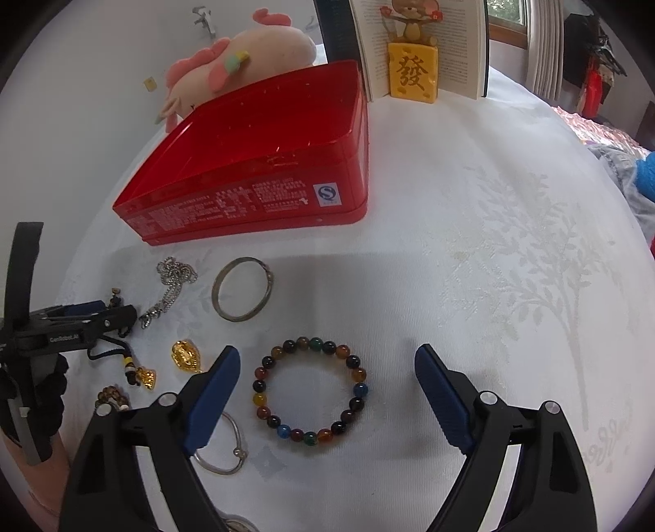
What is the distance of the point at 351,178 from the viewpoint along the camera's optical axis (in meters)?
0.147

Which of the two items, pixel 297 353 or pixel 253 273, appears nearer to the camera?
pixel 297 353

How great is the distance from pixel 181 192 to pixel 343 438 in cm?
19.8

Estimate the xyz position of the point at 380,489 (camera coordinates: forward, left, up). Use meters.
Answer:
(0.093, -0.028, -0.109)

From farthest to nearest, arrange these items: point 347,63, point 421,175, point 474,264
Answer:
1. point 347,63
2. point 421,175
3. point 474,264

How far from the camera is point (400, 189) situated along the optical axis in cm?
18.5

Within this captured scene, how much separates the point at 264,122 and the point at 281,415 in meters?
0.373

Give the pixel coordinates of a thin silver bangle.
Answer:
[225,454]

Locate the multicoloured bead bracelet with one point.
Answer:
(310, 393)

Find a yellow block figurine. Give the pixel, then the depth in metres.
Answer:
(414, 73), 0.239 metres

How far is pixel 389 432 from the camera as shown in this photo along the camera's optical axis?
0.356ft

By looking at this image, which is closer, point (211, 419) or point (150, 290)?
point (211, 419)

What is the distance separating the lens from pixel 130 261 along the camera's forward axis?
0.236 m

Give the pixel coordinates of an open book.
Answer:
(462, 44)

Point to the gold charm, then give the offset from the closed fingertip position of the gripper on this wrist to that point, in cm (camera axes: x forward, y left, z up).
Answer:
(186, 356), offset (2.3, 10.1, -1.9)

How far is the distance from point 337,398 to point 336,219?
11.9 centimetres

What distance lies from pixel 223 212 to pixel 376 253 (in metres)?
0.119

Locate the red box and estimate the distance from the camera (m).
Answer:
(254,196), 0.163 m

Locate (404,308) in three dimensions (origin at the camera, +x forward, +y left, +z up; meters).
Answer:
(0.140, -0.045, -0.017)

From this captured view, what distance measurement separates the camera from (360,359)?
0.132 meters

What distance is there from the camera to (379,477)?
0.097m

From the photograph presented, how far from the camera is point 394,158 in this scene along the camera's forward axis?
0.206m

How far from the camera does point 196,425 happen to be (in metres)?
0.065
